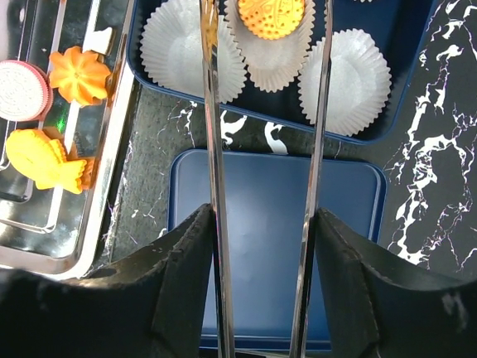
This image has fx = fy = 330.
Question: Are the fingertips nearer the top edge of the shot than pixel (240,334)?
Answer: Yes.

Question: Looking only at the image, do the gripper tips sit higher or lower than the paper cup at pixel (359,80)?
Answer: The gripper tips are lower in the image.

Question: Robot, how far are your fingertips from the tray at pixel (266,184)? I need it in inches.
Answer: 5.3 inches away.

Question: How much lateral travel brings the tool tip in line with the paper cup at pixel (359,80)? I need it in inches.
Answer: About 3.0 inches to the right.

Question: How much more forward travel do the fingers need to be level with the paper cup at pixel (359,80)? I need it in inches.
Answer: Around 5.6 inches to go.

